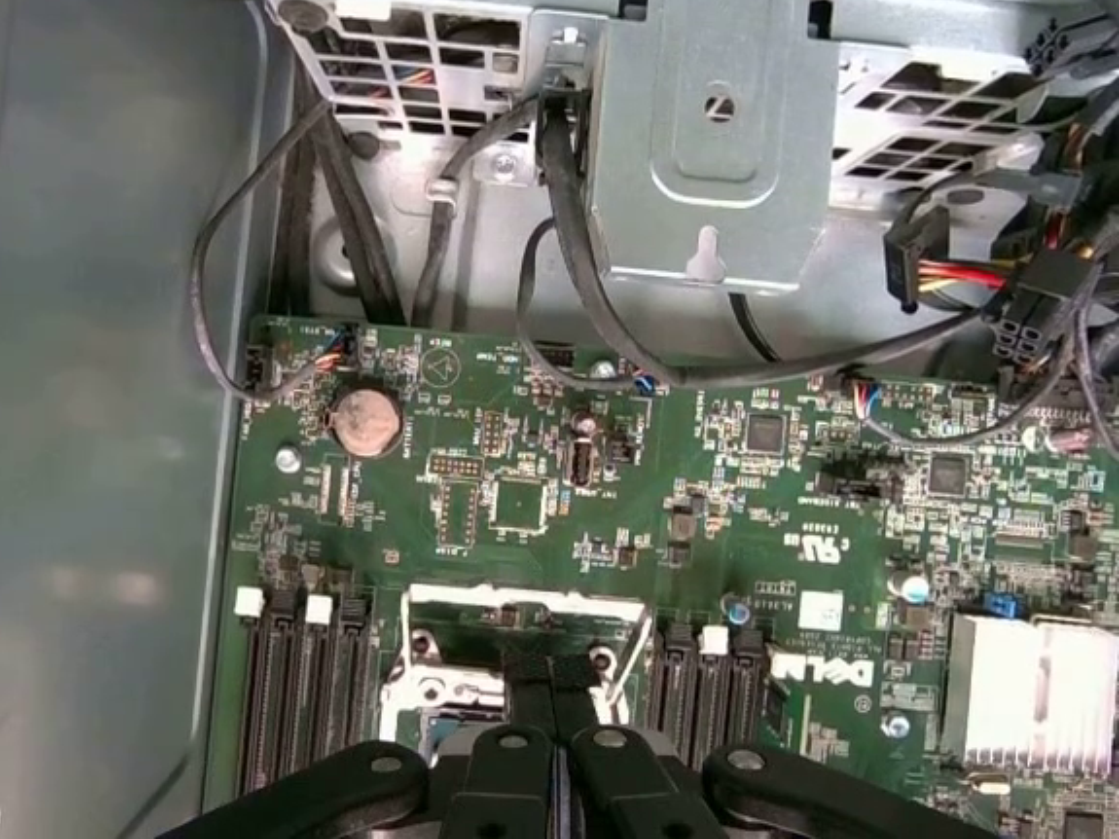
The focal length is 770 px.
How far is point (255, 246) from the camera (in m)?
0.240
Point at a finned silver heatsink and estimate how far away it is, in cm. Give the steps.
Location: (1030, 688)
Edges: (1025, 767), (1036, 626)
Size in pixels = √((1036 - 1025)² + (767 - 626)²) = 141 px
Real size ≈ 4.2 cm
Depth = focal length · real size / size in pixels = 770 · 4.2 / 141 = 22.9 cm
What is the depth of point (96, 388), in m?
0.157
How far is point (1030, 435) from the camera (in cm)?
23.9
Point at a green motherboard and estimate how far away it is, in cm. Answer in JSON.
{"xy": [740, 509], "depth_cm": 23.9}
